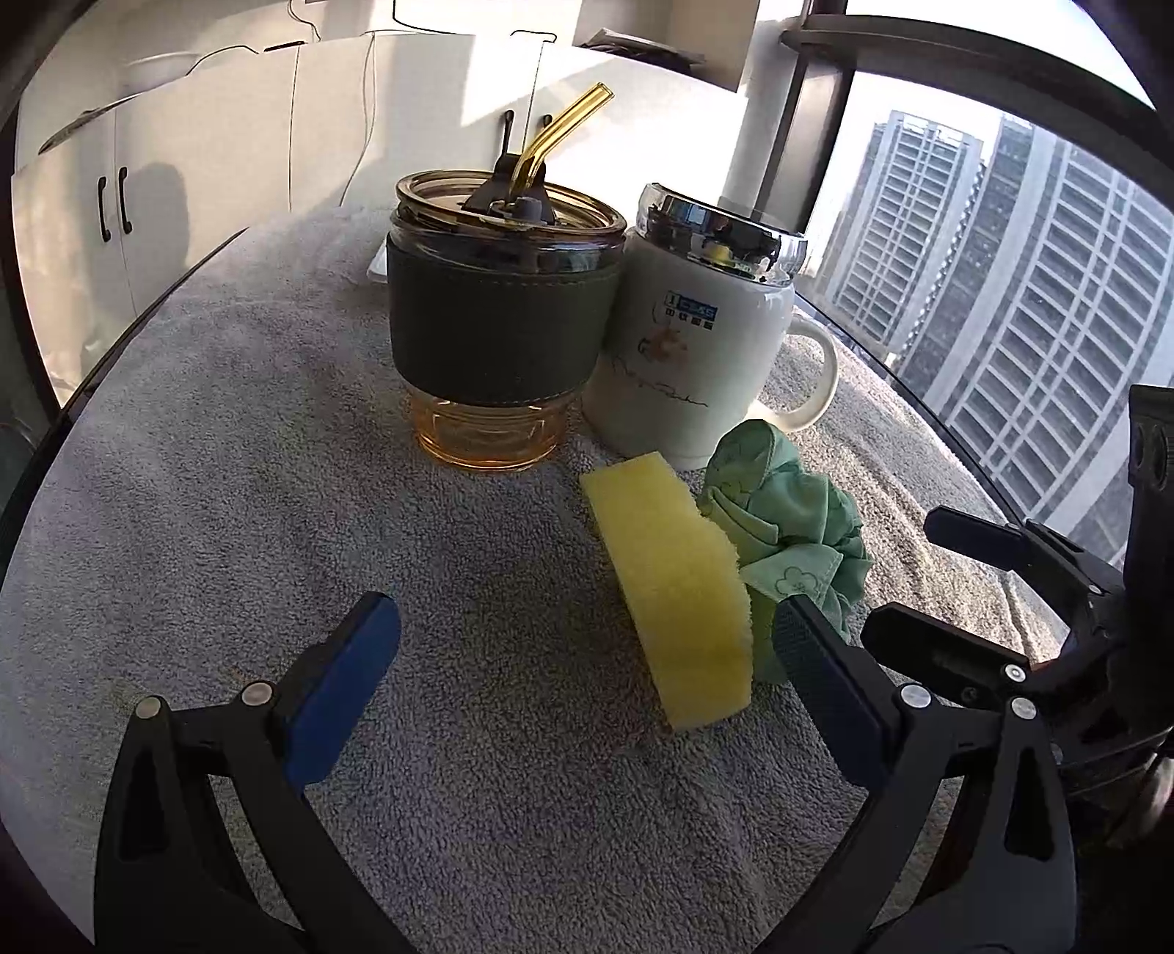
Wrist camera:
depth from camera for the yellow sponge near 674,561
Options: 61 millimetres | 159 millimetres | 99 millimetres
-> 99 millimetres
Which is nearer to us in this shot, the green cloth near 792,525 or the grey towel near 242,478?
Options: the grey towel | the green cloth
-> the green cloth
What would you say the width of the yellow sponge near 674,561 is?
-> 26 millimetres
